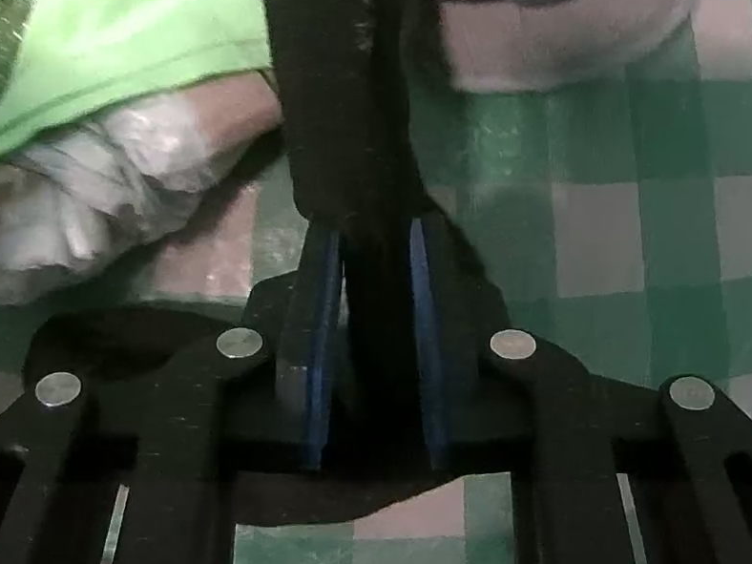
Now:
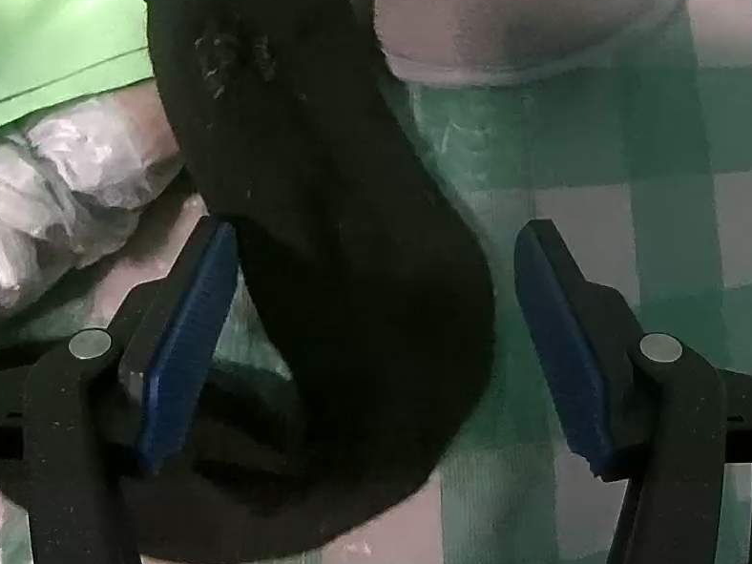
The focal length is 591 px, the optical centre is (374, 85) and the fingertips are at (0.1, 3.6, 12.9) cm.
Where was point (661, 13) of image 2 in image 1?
[665, 32]
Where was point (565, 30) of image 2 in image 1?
[582, 44]
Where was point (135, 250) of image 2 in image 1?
[190, 230]
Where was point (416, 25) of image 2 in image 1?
[453, 37]
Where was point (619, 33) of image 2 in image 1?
[629, 49]
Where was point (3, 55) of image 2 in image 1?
[80, 52]
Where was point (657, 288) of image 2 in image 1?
[660, 277]
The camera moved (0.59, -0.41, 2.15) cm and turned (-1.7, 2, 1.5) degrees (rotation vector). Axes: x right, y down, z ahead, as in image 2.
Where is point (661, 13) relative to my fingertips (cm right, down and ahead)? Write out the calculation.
In image 1: (665, 32)
Lens distortion: too large to triangulate
Depth by eye ~ 13.9 cm
Right of the camera ~ 7.4 cm
Down from the camera ~ -1.8 cm
From the fingertips = (right, down, depth) - fingertips = (7.4, -1.8, 13.9) - (0.1, 3.6, 12.9) = (7.3, -5.4, 1.0) cm
Is that point where the fingertips would close? no
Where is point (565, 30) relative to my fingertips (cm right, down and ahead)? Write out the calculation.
In image 1: (582, 44)
Lens distortion: small
Without the rotation = (582, 44) rotated by (1.7, -2, -1.5) degrees = (558, 22)
Disparity in y = 22 - 30 = -8 px, too small to triangulate
Depth by eye ~ 13.5 cm
Right of the camera ~ 4.6 cm
Down from the camera ~ -1.3 cm
From the fingertips = (right, down, depth) - fingertips = (4.6, -1.3, 13.5) - (0.1, 3.6, 12.9) = (4.5, -4.9, 0.6) cm
Is that point where the fingertips would close? no
